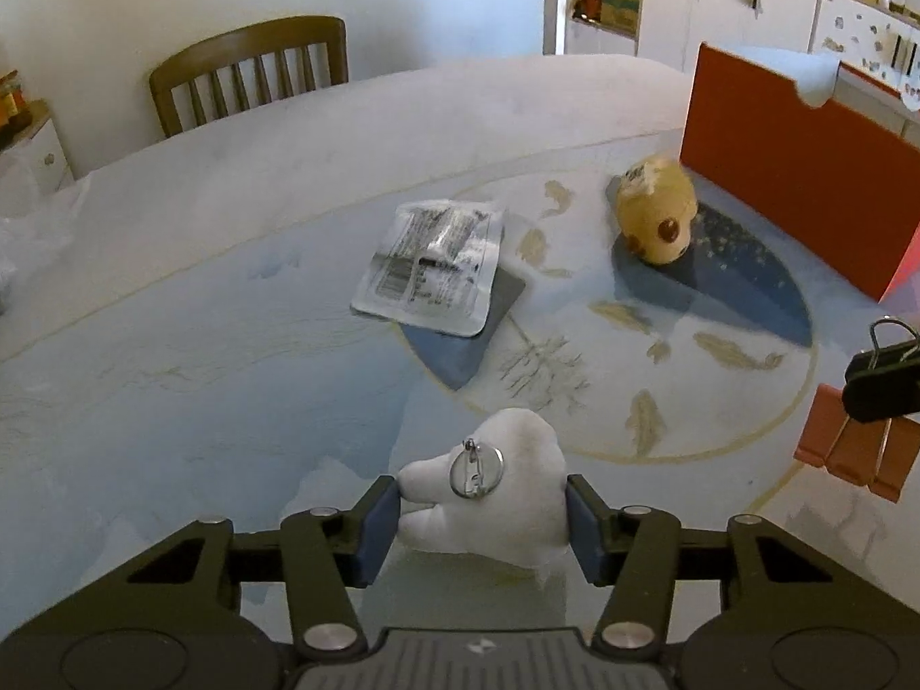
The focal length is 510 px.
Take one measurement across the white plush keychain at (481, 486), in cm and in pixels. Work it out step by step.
Real span ≈ 4.1 cm
Opposite edges: (481, 424), (483, 556)
Apparent span = √((483 - 481)² + (556 - 424)²) = 132 px
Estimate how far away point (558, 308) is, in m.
0.259
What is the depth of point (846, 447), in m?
0.158
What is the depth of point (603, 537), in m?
0.105
